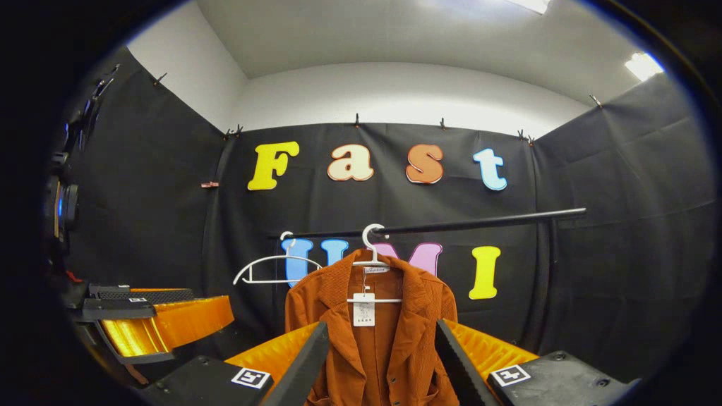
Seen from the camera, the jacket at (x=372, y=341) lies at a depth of 42 centimeters.
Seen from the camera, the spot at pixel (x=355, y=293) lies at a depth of 46 centimeters.
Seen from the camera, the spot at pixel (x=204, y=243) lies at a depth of 98 centimeters.
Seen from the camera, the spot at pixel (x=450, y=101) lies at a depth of 176 centimeters.
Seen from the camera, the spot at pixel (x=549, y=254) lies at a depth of 85 centimeters.
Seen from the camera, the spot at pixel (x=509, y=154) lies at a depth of 119 centimeters.
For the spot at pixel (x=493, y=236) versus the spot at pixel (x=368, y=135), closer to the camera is the spot at pixel (x=493, y=236).
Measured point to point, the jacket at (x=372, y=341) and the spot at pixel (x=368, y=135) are 113 centimeters apart.
